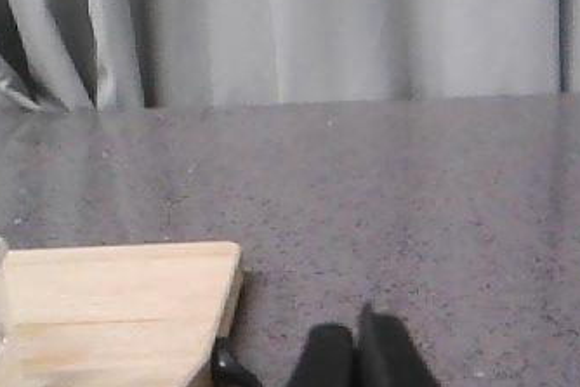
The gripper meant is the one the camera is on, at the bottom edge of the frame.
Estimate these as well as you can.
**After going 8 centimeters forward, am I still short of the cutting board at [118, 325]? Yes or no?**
Yes.

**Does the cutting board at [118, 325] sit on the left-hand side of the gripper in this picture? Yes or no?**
Yes.

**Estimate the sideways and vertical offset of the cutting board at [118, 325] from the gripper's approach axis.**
9.0 centimeters to the left / 10.5 centimeters down.

